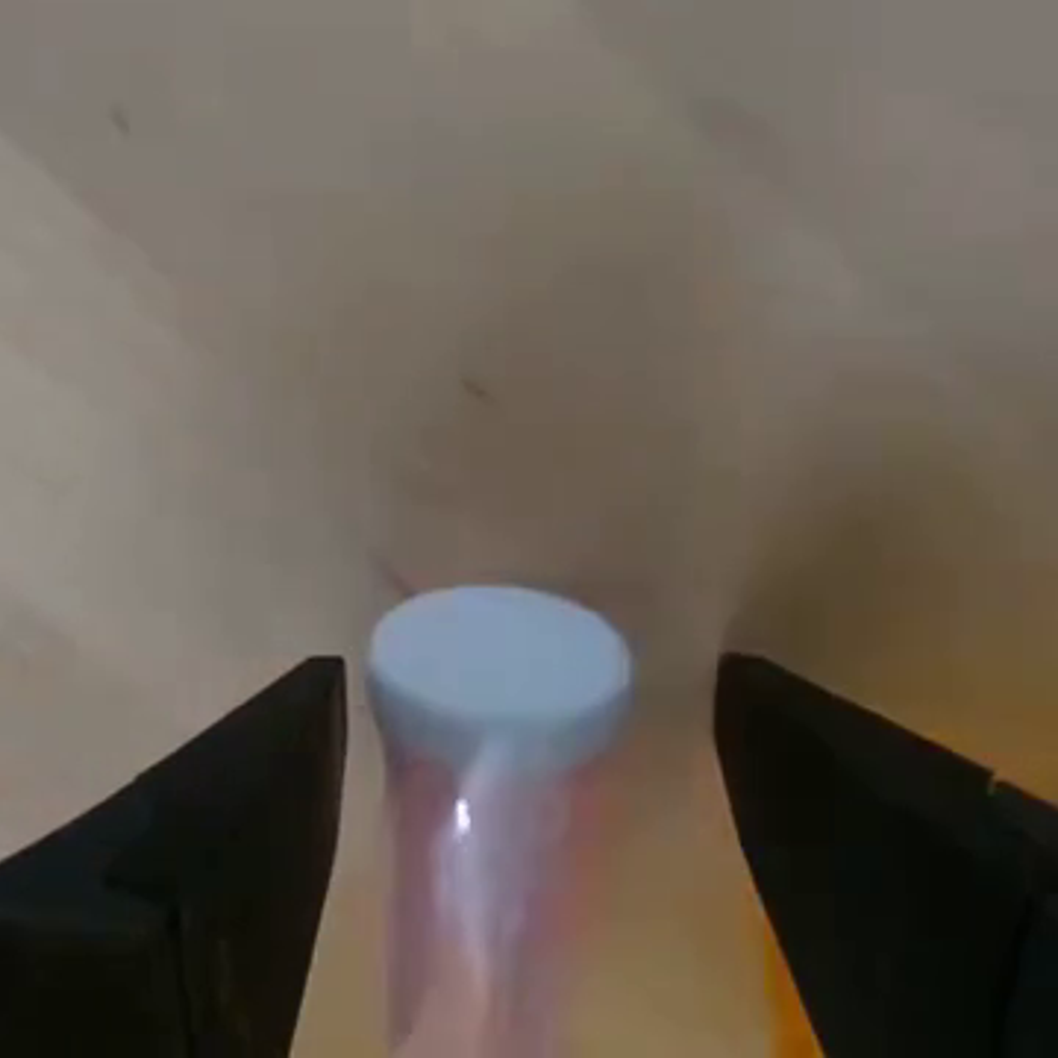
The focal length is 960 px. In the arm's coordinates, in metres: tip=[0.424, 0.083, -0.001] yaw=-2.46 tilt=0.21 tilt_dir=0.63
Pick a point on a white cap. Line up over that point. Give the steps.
White cap: pixel (498, 671)
Spot straight below the gripper: (548, 694)
Gap right in the picture ≈ -0.004 m
Gap up in the picture ≈ 0.006 m
Picture right, in the arm's axes = (cos(yaw), sin(yaw)) = (cos(-2.46), sin(-2.46)) = (-0.777, -0.630)
Picture up, in the arm's axes = (-sin(yaw), cos(yaw)) = (0.630, -0.777)
Move = gap right × picture right + gap up × picture up = -0.004 × (-0.777, -0.630) + 0.006 × (0.630, -0.777) = (0.007, -0.002) m
New position = tip + move = (0.424, 0.083) + (0.007, -0.002) = (0.431, 0.081) m
Distance to move = √(0.007² + (-0.002)²) = 0.007 m
Lined up before moving (within 0.02 m)? 0.007 < 0.02, so yes
